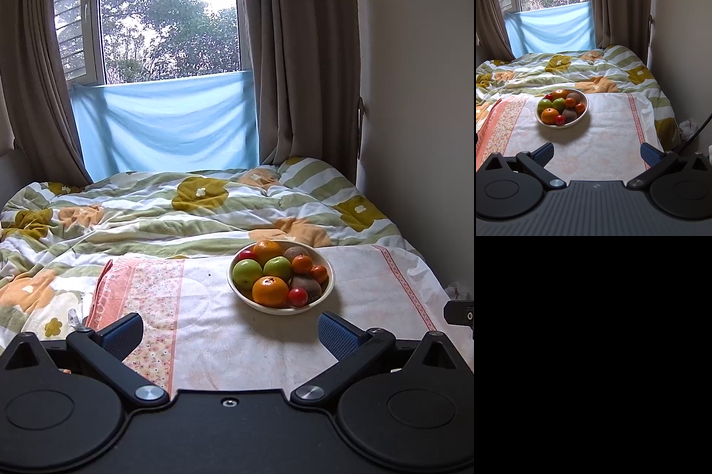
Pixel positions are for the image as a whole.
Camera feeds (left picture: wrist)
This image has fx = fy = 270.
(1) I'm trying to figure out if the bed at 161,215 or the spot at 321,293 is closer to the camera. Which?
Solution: That's the spot at 321,293.
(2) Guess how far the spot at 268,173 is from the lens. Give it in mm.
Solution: I'd estimate 1435 mm.
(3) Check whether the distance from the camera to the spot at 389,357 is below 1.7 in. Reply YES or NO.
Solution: NO.
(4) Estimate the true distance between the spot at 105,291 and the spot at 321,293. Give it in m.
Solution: About 0.424 m, straight-line.
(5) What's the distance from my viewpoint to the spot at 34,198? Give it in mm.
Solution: Estimated at 1158 mm.
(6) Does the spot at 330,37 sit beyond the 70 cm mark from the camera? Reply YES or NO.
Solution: YES.
